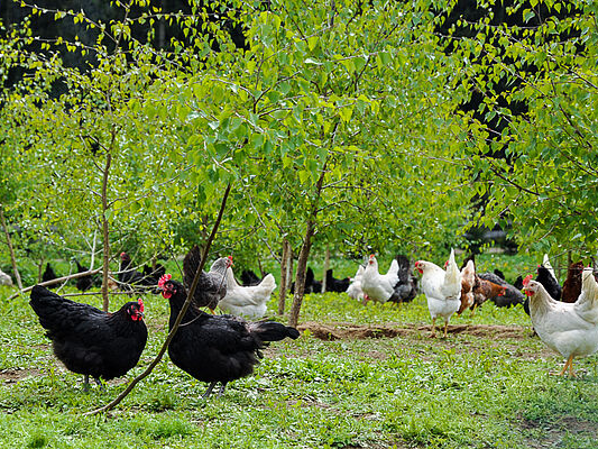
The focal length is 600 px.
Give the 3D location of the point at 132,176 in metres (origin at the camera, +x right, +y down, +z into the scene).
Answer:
(-3.27, -0.94, 11.82)

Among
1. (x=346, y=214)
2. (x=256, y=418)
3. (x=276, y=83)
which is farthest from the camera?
(x=346, y=214)

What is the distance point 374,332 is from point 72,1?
1052 inches

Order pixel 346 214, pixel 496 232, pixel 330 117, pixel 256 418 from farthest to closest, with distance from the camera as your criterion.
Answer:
pixel 496 232 > pixel 346 214 > pixel 330 117 > pixel 256 418

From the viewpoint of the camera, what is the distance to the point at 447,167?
656cm

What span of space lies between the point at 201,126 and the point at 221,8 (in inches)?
221

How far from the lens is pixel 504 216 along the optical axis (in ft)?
21.9

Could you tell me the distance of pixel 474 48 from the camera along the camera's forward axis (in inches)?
267

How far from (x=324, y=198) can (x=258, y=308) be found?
2991 mm

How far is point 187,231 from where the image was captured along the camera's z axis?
15.7m

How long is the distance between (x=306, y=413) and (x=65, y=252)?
16.6 m

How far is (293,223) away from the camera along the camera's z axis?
9.98 meters

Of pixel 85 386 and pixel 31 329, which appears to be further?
pixel 31 329

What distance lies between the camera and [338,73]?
8779mm

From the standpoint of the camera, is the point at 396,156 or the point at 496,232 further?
the point at 496,232

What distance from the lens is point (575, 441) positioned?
546 centimetres

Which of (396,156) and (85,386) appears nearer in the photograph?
(85,386)

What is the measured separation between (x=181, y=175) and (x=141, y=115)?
5125 mm

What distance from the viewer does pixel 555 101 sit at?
510 cm

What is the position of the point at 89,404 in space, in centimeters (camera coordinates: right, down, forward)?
(-205, 176, 587)

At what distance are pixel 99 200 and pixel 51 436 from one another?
24.5 feet

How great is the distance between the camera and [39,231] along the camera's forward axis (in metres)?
13.8

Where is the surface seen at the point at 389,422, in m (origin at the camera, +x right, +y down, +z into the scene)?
(0.87, 1.89, 5.76)
